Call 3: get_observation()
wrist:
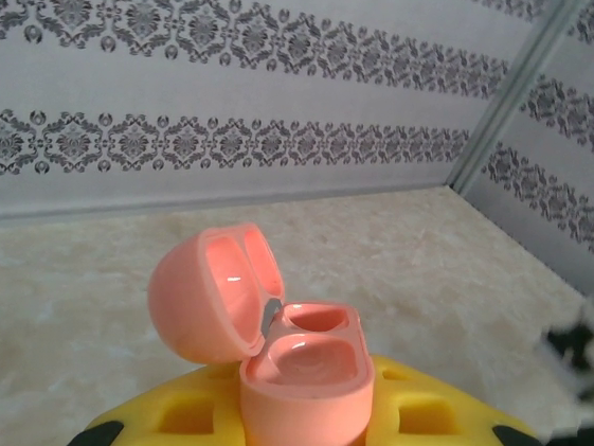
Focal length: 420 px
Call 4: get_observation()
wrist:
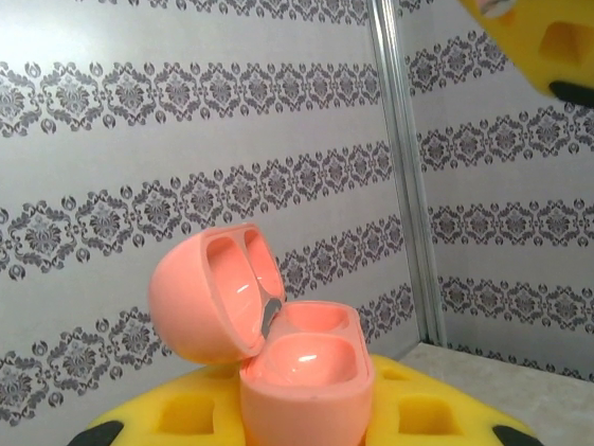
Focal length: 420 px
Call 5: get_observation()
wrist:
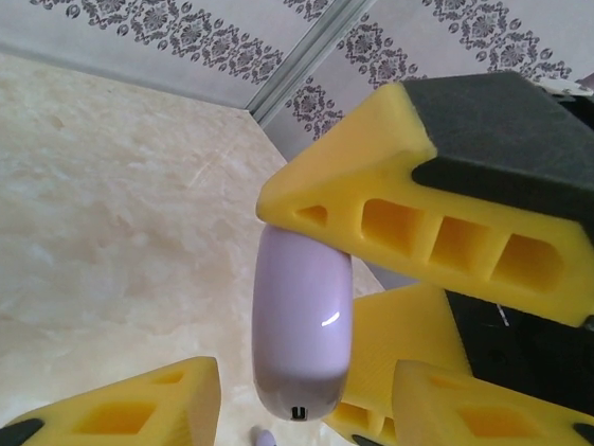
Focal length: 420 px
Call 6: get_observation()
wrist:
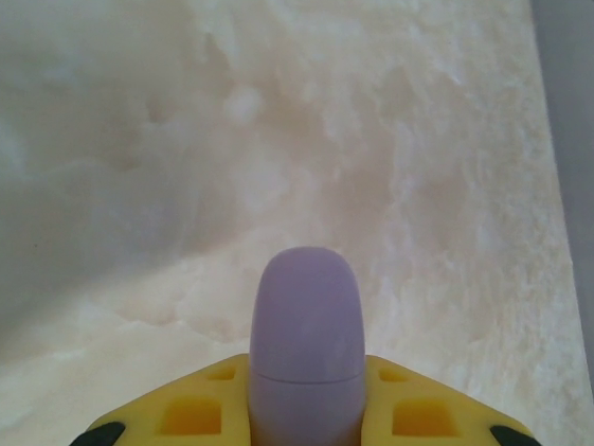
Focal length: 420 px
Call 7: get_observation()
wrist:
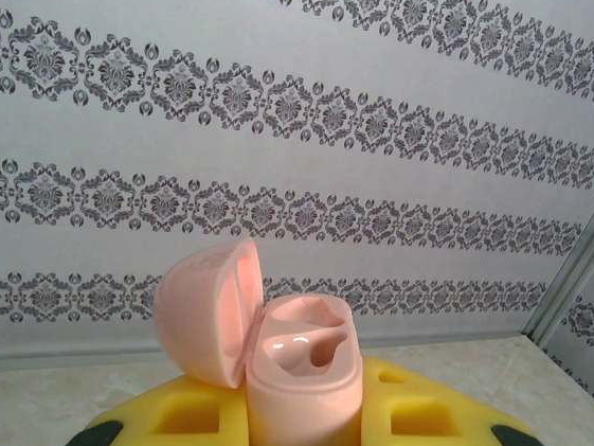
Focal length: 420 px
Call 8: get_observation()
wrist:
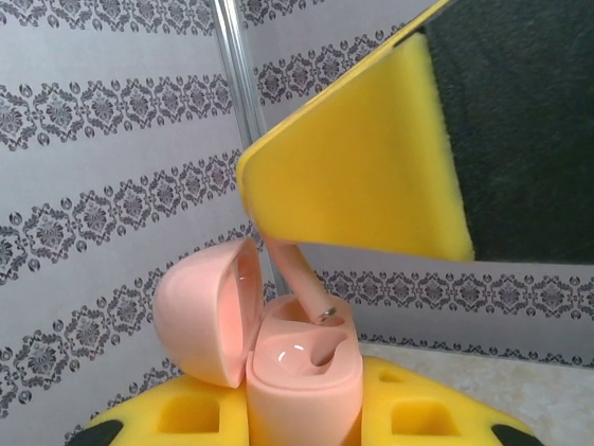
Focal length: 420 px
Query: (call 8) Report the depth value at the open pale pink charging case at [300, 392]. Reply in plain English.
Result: Roughly 63 mm from the viewpoint.
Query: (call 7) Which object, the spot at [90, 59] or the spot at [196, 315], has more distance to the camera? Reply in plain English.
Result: The more distant is the spot at [90, 59].
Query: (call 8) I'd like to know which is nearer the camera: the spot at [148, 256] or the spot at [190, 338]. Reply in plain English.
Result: That would be the spot at [190, 338].
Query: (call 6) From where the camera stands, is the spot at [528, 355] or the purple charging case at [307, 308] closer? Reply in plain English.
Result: The purple charging case at [307, 308] is the nearer one.
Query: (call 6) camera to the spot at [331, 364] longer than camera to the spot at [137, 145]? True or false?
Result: false
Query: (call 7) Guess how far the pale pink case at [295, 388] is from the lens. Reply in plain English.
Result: Roughly 64 mm.
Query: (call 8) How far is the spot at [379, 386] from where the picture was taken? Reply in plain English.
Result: The depth is 74 mm.
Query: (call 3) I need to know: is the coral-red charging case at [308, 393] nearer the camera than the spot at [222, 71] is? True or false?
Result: true
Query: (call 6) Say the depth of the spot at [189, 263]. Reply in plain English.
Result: Somewhere near 138 mm.
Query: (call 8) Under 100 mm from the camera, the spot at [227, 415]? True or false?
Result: true
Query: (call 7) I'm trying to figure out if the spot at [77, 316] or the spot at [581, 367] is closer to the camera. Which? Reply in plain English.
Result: The spot at [77, 316].
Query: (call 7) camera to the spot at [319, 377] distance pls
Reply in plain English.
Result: Approximately 67 mm.
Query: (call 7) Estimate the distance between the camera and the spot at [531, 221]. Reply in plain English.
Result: Close to 704 mm.
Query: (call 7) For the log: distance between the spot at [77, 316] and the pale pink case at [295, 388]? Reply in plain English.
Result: About 531 mm, straight-line.
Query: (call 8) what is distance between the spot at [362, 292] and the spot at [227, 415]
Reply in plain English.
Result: It comes to 750 mm.
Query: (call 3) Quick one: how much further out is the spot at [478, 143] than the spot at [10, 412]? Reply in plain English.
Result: Around 519 mm deeper.
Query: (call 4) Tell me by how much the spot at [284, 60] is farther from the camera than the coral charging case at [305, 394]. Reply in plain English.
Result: Approximately 553 mm.
